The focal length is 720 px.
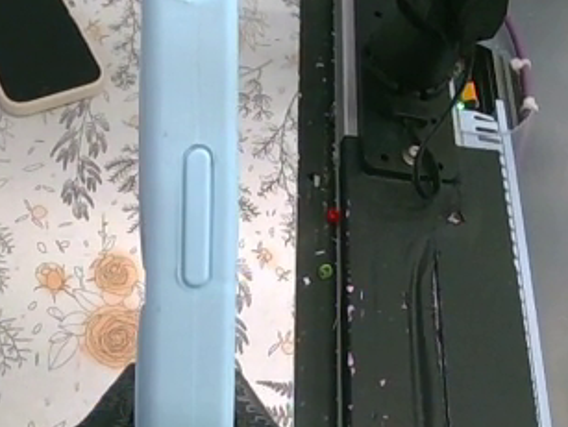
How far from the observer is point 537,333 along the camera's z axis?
0.487m

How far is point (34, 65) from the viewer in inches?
19.35

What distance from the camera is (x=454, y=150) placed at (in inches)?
21.52

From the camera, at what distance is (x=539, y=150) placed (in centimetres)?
57.6

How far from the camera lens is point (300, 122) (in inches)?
21.69

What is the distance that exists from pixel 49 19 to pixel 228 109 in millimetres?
470

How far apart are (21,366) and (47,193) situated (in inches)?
4.69

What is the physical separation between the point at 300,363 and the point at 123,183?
0.164 meters

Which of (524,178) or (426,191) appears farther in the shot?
(524,178)

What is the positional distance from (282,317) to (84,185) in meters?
0.154

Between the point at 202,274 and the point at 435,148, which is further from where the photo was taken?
the point at 435,148

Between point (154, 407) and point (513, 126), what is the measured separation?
0.534m

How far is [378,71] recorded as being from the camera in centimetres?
55.8

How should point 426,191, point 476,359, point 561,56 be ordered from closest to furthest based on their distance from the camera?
1. point 476,359
2. point 426,191
3. point 561,56

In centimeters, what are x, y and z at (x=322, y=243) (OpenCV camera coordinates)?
(2.5, 2.1, 50.2)

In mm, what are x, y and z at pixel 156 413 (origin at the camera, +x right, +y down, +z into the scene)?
(-17, 26, 91)

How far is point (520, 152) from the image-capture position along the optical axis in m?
0.570

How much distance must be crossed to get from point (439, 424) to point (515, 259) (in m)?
0.137

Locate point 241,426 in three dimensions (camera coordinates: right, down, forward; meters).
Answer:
(-0.006, 0.032, 0.106)

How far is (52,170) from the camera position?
46.5 cm

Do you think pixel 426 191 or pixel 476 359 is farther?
pixel 426 191

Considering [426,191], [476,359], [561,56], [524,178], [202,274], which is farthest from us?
[561,56]

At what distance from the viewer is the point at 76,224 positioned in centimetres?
44.8
